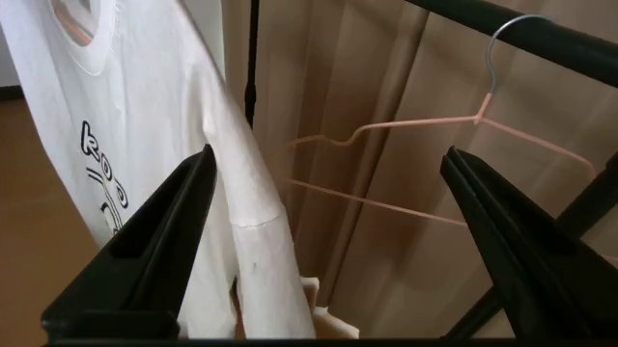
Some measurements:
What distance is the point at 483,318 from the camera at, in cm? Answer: 35
